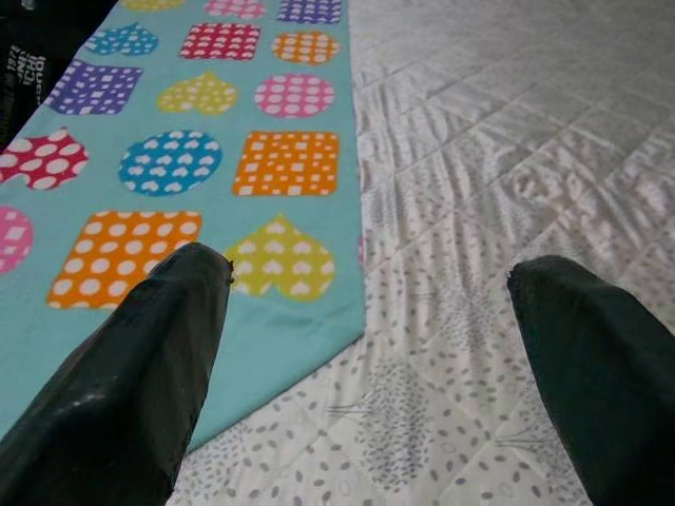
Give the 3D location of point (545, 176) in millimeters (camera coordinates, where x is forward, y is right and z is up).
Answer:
(597, 289, 101)

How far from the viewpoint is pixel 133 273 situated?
463 mm

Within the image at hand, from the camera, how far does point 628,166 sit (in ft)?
2.03

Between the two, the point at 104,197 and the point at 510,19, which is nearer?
the point at 104,197

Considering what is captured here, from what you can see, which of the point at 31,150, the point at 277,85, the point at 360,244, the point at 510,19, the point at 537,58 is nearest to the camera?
the point at 360,244

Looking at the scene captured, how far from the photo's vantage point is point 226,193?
55.1cm

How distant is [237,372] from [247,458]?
0.239 feet

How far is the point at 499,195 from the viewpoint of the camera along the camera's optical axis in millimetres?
569

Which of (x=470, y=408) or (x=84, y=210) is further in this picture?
(x=84, y=210)

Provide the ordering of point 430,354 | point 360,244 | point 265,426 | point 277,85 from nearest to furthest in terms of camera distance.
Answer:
point 265,426
point 430,354
point 360,244
point 277,85

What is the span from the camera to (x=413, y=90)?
73.4cm

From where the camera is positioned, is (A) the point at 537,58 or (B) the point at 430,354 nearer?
(B) the point at 430,354

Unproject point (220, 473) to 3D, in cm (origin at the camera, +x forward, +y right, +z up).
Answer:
(34.1, -9.1, -17.7)

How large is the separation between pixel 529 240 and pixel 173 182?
45.3cm

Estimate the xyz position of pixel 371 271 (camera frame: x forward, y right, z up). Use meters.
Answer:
(0.479, 0.038, -0.024)

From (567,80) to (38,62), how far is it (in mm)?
1143

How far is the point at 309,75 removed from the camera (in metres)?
0.75

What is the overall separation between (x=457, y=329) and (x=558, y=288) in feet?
1.21

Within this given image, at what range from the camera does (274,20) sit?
87.7 centimetres

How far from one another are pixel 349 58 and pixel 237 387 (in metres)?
0.64

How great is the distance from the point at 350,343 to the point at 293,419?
88 millimetres

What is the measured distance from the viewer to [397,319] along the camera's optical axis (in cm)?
44.1

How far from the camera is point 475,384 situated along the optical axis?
399 mm
